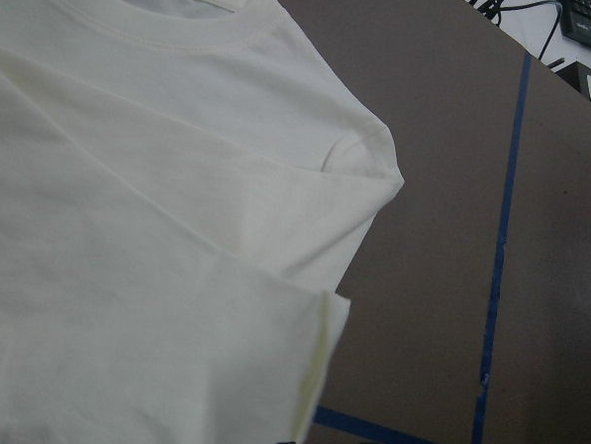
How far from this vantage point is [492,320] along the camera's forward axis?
361 mm

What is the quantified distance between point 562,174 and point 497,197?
107 millimetres

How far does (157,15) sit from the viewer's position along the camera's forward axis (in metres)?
0.290

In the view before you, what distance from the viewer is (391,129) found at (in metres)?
0.361

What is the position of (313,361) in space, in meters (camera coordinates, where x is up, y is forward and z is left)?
(-0.083, 0.275, -0.011)

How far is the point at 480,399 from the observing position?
336 mm

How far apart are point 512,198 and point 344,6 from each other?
21.9 centimetres

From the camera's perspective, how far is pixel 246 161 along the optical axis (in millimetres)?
294

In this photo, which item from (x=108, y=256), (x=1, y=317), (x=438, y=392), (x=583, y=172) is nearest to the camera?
(x=1, y=317)

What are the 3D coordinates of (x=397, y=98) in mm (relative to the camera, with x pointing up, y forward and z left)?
(100, 372, -82)

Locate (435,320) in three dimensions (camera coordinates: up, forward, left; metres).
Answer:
(-0.071, 0.334, -0.101)

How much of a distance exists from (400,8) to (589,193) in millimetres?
269

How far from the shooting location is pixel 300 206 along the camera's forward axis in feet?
0.994

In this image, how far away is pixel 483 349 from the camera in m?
0.349

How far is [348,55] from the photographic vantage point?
1.177ft

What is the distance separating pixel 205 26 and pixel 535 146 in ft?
1.073

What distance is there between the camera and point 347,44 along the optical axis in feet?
1.184

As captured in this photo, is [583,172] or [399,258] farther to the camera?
[583,172]

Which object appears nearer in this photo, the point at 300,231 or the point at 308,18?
the point at 300,231

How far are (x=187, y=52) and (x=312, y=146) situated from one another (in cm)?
10.2

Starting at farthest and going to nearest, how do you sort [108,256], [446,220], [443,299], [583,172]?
1. [583,172]
2. [446,220]
3. [443,299]
4. [108,256]

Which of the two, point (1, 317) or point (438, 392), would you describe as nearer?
point (1, 317)

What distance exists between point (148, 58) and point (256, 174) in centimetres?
9.6
